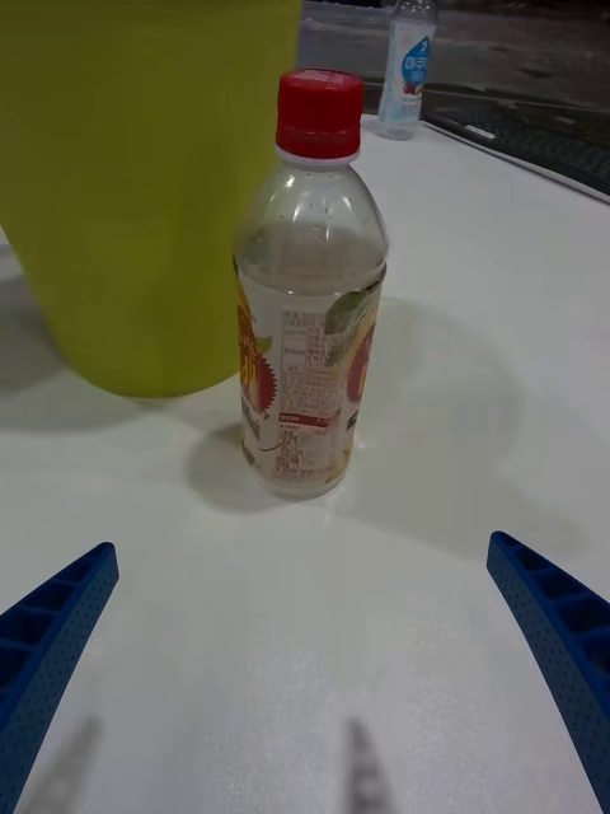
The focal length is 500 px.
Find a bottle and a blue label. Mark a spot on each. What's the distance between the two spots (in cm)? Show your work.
Bottle: at (309, 294), depth ~ 20.2 cm
Blue label: at (409, 70), depth ~ 70.4 cm
Difference across the image ~ 46.4 cm
Depth difference = 70.4 - 20.2 = 50.2 cm
Straight-line distance = sqrt(difference across the image**2 + depth difference**2) = sqrt(46.4**2 + 50.2**2) = 68.4 cm
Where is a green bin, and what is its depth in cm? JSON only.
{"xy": [141, 192], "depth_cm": 24.5}
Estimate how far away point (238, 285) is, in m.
0.221
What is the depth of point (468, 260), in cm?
50.5
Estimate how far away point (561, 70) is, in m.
4.106
